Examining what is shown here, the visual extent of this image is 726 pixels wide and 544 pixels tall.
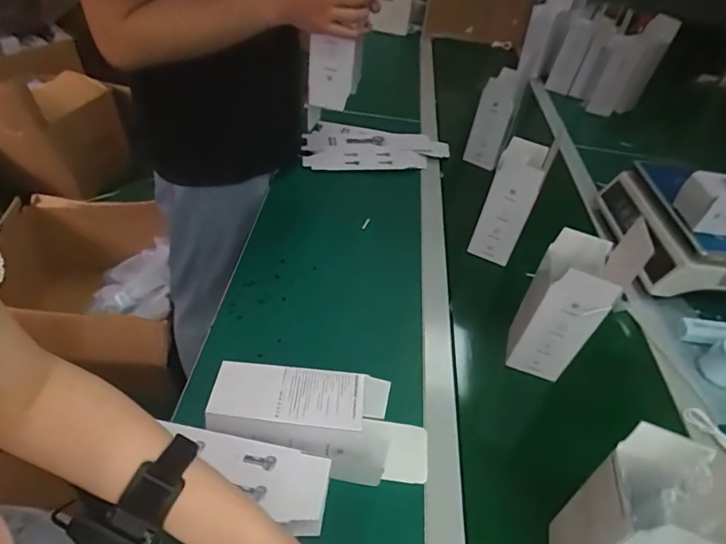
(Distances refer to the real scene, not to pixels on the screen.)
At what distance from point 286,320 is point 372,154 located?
0.47 meters

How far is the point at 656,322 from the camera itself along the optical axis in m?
0.77

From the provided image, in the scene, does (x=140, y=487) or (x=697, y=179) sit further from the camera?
(x=697, y=179)

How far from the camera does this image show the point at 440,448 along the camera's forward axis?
0.88m

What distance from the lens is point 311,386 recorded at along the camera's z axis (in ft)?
1.73

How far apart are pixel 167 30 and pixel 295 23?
1.278ft

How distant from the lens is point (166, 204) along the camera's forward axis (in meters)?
0.89

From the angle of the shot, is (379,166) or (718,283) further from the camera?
(379,166)

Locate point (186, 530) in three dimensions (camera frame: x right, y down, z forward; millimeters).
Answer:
(-129, 190, 346)

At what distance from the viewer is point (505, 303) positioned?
855 millimetres

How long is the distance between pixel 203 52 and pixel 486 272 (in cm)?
70.6

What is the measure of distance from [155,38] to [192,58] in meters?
0.09

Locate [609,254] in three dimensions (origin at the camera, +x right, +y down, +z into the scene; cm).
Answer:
(31.8, -2.2, 60.9)

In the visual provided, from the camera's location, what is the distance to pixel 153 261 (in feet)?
5.17

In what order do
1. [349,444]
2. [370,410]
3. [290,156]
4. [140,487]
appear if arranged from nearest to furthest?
[140,487] < [349,444] < [370,410] < [290,156]

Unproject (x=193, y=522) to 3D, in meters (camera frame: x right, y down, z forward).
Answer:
(-0.124, 0.183, 0.345)

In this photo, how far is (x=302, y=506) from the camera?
42.9 centimetres

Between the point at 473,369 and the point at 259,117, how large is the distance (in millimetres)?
659

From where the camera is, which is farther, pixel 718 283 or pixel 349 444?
pixel 718 283

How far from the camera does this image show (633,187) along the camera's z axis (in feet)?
3.02

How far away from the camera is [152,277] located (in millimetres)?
1592

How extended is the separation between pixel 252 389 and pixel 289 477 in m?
0.12

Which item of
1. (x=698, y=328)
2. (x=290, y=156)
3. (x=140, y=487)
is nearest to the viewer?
(x=140, y=487)
